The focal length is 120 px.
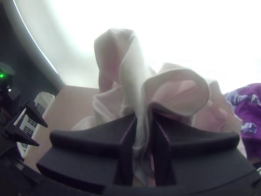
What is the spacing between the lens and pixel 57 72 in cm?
107.0

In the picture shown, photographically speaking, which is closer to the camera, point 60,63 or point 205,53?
point 205,53

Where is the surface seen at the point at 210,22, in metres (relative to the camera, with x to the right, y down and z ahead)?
(0.241, -0.225, 0.269)

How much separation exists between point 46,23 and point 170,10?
735 millimetres

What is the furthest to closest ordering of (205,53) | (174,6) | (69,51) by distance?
(69,51)
(205,53)
(174,6)

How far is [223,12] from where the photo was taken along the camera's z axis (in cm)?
22.0

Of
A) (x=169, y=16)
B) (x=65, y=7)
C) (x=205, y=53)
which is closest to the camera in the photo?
(x=169, y=16)

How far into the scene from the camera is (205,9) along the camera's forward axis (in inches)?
9.62

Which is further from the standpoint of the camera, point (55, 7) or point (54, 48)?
point (54, 48)

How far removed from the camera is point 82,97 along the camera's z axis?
2.146 ft

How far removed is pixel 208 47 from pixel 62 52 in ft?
2.795

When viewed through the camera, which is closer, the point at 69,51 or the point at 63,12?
the point at 63,12

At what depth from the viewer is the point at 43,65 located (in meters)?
0.976

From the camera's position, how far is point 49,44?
718 mm

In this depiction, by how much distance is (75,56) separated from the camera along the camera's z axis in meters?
0.705

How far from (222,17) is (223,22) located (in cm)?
1.8

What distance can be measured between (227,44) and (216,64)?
0.311 ft

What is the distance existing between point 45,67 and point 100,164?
130.7cm

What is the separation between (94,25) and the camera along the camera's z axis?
0.453 m

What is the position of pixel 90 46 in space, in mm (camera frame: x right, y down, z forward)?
(-210, -253, 573)

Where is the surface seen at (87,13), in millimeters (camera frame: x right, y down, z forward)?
(-196, -345, 413)

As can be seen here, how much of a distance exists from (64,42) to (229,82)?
2.910 ft

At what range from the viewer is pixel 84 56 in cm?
66.1
